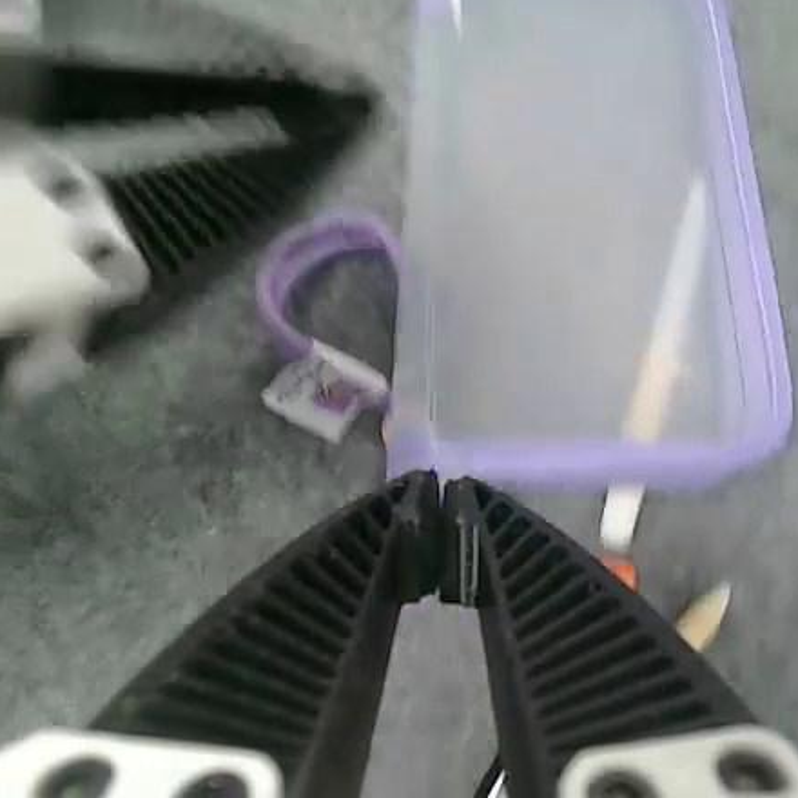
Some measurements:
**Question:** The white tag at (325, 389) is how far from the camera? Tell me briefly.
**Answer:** The camera sees the white tag at (325, 389) at a depth of 27.5 cm.

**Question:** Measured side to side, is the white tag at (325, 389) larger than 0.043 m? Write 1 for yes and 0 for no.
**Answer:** 0

